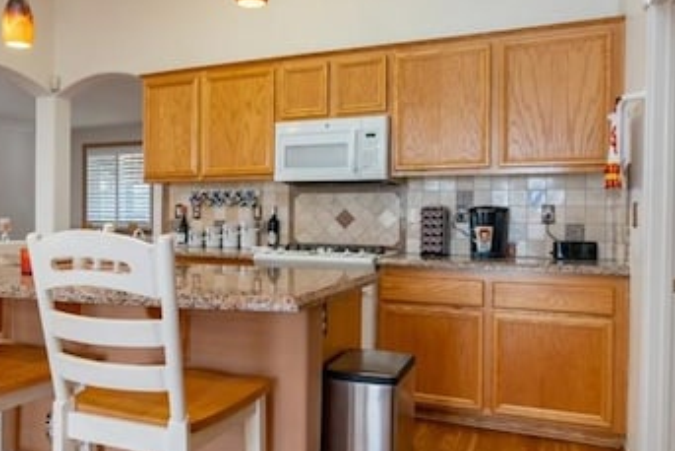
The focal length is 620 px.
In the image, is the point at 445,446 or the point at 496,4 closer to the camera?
the point at 445,446

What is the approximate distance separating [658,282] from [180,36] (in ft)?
11.9

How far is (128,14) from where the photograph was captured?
4865 mm

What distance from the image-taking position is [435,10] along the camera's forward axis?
13.5ft

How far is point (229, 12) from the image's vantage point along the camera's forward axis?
4.59 metres

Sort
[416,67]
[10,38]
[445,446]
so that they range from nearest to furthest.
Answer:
[10,38] < [445,446] < [416,67]

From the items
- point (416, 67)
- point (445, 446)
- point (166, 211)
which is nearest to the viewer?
point (445, 446)

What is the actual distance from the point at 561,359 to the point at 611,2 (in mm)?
2022

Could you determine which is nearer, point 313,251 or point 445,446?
point 445,446

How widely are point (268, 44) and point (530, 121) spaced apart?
6.23 ft

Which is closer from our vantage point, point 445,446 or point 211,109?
point 445,446

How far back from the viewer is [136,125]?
31.5ft

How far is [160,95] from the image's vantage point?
4.54 m

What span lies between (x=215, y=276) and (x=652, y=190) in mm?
1726

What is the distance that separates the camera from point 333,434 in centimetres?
203

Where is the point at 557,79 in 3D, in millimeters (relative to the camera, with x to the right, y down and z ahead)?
(1171, -796, 3638)

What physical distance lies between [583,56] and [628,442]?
6.42 ft

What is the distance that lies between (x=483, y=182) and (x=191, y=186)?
2161mm

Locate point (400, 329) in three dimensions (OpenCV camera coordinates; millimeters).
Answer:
(329, 580, 3571)

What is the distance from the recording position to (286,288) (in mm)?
1802

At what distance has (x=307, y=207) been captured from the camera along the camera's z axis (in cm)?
450

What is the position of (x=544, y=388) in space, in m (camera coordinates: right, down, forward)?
(1.02, 0.83, 3.37)

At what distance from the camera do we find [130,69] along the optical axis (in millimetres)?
4876
